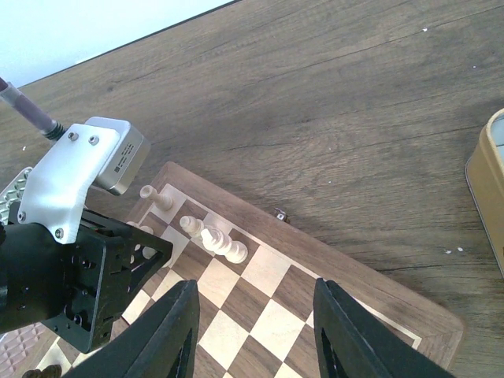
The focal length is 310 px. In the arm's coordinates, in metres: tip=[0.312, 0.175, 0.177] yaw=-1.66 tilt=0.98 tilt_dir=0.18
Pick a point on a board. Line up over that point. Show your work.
Board: pixel (256, 316)
Spot straight below the gripper: (336, 330)
Error right in the picture ~ -0.053 m
Error up in the picture ~ 0.009 m
Picture right, in the arm's axes = (cos(yaw), sin(yaw)) = (cos(-1.66), sin(-1.66)) = (-0.089, -0.996)
Picture up, in the arm's axes = (-sin(yaw), cos(yaw)) = (0.996, -0.089)
Move = error right * picture right + error up * picture up = -0.053 * (-0.089, -0.996) + 0.009 * (0.996, -0.089) = (0.014, 0.052) m
Target = tip + move = (0.312, 0.175) + (0.014, 0.052) = (0.326, 0.227) m
Distance to move = sqrt(0.014**2 + 0.052**2) = 0.054 m
Lined up before moving (within 0.02 m)? 0.054 >= 0.02, so no
